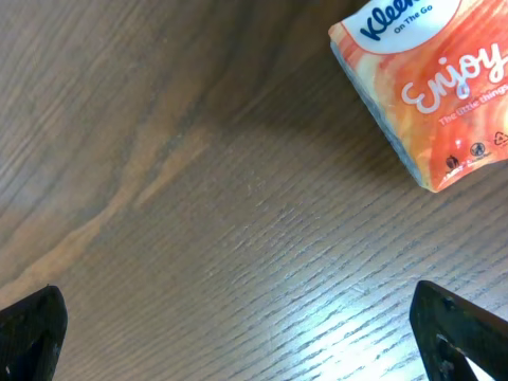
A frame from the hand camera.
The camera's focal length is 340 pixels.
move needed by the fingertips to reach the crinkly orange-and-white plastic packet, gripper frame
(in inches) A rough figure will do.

3 right, then 2 up, then 2 forward

